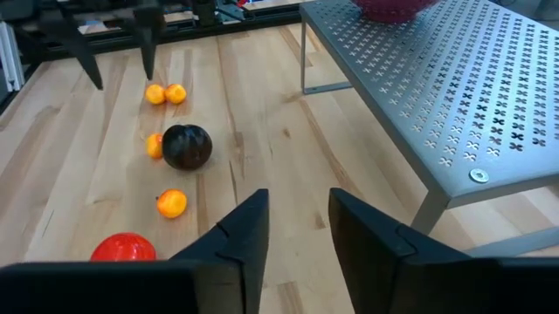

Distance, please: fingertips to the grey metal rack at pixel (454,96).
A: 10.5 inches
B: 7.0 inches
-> B
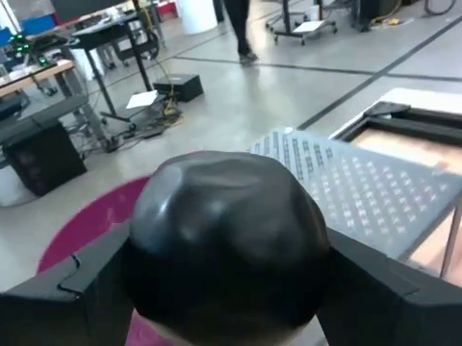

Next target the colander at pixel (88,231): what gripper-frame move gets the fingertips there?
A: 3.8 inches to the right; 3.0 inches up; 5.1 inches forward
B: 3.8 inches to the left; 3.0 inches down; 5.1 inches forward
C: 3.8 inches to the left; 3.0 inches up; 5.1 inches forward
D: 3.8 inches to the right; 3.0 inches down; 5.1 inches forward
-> B
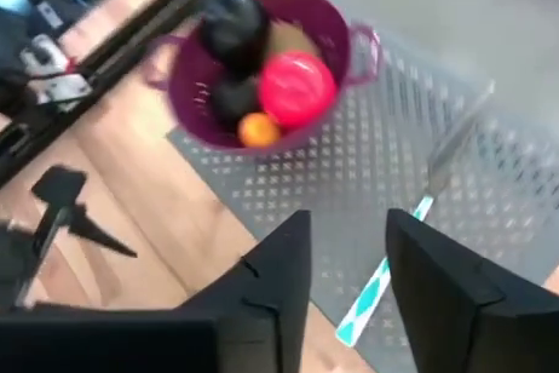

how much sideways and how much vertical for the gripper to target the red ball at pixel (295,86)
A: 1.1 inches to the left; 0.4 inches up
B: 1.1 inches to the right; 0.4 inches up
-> A
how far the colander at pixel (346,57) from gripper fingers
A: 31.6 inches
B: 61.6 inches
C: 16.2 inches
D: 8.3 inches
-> D
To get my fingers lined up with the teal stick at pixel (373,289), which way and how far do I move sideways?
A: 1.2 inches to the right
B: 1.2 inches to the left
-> A
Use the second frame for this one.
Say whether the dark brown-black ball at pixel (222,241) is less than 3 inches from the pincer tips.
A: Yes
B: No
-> A
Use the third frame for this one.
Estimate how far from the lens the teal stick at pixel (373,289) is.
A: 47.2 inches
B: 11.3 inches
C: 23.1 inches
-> B
